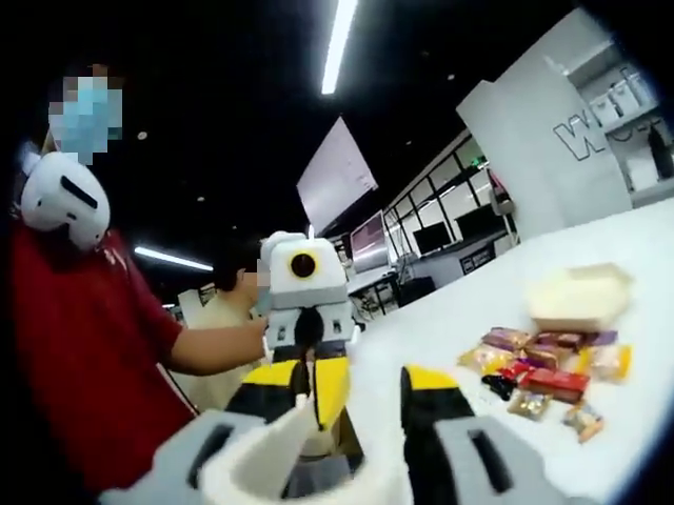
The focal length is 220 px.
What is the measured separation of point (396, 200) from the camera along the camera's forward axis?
204.00 inches

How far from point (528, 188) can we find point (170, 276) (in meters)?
7.165

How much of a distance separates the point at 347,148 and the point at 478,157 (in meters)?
3.222

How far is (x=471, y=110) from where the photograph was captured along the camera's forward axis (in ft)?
6.597

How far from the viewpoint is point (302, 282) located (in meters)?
0.200

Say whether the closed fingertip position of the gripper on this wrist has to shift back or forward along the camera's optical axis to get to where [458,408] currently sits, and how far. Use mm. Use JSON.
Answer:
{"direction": "back", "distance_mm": 68}

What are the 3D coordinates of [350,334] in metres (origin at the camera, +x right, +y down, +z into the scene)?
(0.002, 0.053, 0.165)

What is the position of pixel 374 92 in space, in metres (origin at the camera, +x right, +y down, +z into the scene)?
(0.300, -1.983, 1.931)

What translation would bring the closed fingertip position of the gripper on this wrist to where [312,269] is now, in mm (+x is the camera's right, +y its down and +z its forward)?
(-44, -51, 70)

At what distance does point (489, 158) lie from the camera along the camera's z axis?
2120mm

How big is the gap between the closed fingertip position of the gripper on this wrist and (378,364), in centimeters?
29.2

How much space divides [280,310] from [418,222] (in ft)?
16.273

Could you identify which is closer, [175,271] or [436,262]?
[436,262]

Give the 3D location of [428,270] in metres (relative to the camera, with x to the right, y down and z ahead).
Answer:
(0.993, 0.067, 2.617)

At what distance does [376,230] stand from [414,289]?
6.547 ft

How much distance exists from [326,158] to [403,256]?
4.795m

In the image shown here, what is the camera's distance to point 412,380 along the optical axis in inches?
3.44

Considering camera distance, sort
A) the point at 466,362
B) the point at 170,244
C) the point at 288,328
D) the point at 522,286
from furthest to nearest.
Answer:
the point at 170,244
the point at 522,286
the point at 466,362
the point at 288,328

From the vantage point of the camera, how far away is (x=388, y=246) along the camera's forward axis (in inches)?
33.88

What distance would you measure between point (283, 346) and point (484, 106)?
316.2cm

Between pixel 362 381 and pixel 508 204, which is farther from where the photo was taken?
pixel 508 204

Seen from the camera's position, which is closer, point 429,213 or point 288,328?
point 288,328

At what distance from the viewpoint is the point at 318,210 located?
3.726 ft

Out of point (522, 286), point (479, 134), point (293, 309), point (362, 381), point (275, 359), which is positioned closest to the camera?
point (275, 359)

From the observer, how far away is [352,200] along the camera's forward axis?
871 millimetres

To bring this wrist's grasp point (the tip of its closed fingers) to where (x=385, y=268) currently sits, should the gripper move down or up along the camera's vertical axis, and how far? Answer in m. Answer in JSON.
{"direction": "up", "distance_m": 0.042}

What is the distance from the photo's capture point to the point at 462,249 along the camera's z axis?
212.7 cm
